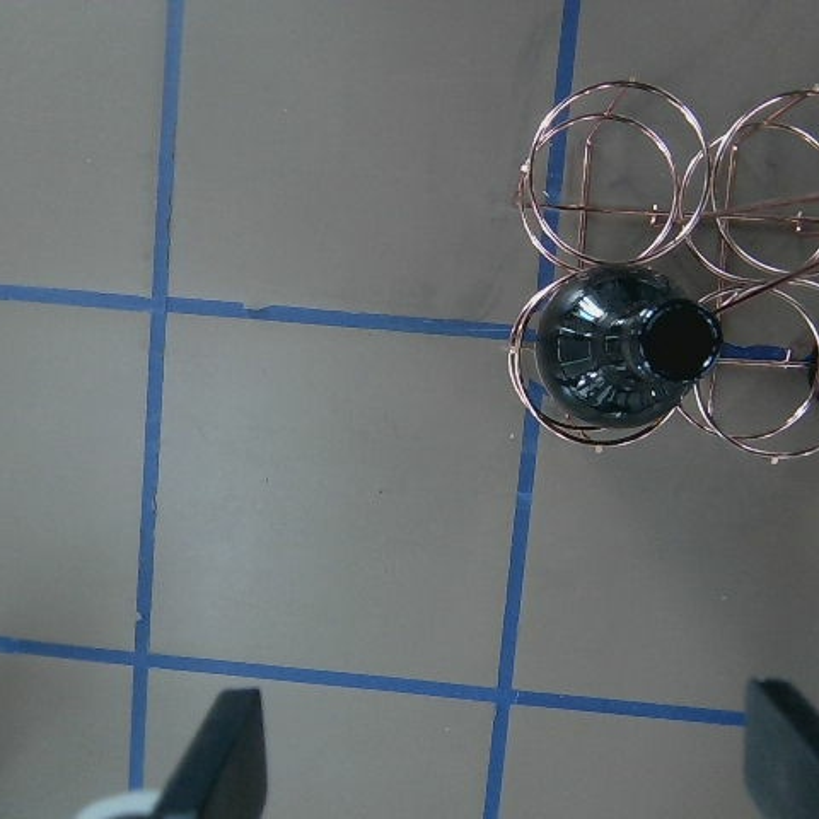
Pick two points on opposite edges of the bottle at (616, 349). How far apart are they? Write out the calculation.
Physical span: about 7.0 cm
Edge pixels: (567, 412), (671, 281)
Apparent span = sqrt((671 - 567)^2 + (412 - 281)^2) = 167 px
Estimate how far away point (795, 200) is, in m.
0.48
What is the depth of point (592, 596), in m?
0.51
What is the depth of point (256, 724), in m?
0.14
